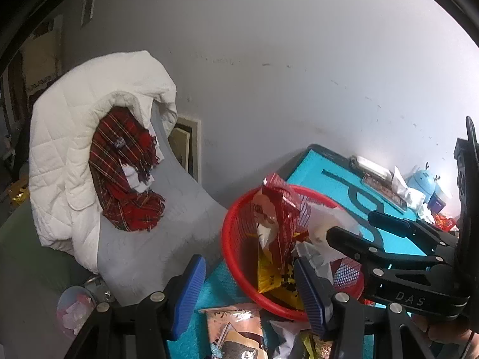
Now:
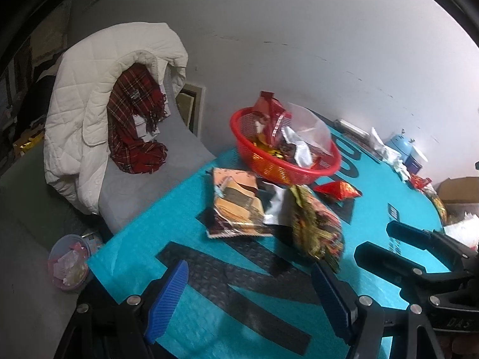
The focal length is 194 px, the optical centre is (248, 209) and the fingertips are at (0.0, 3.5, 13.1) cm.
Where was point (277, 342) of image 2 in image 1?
out of view
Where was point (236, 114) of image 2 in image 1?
[232, 211]
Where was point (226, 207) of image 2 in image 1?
out of view
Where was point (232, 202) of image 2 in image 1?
out of view
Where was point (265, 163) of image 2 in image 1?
[270, 308]
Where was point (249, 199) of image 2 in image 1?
[253, 352]
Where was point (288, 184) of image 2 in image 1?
[300, 322]
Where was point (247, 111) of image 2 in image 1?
[246, 200]
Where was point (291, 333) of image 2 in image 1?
out of view
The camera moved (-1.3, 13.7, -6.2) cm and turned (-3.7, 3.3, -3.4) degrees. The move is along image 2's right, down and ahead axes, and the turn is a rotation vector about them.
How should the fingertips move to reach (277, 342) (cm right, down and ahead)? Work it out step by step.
Match in image 1: out of view, so can't triangulate
Estimated depth ≈ 14.6 cm
Right of the camera ≈ 2.7 cm
Down from the camera ≈ 12.2 cm
Offset = (right, down, depth) - fingertips = (2.7, 12.2, 14.6) - (0.0, 3.5, 13.1) = (2.7, 8.7, 1.5) cm
Would closing now pinch that exact spot? no
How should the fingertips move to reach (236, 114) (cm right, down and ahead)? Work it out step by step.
Match in image 1: (232, 211)
Lens distortion: too large to triangulate
Estimated depth ≈ 26.8 cm
Right of the camera ≈ -1.7 cm
Down from the camera ≈ -14.4 cm
Offset = (right, down, depth) - fingertips = (-1.7, -14.4, 26.8) - (0.0, 3.5, 13.1) = (-1.7, -17.9, 13.7) cm
Would closing now pinch that exact spot? no
